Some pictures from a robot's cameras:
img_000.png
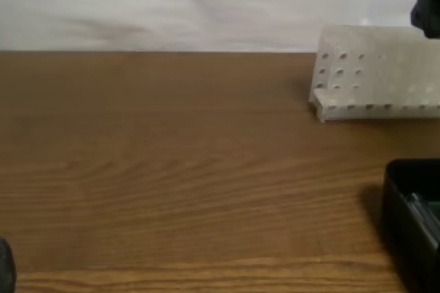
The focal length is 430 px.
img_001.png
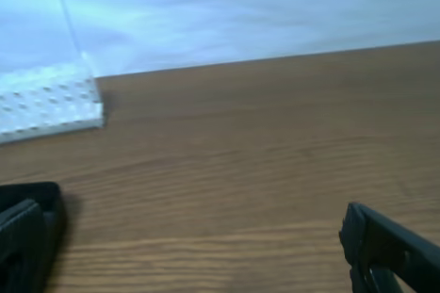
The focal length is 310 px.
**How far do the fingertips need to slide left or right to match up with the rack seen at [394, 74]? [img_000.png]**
My estimate is 18.1 cm right.

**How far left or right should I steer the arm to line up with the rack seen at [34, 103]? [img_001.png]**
For the rack seen at [34, 103]: 24.6 cm left.

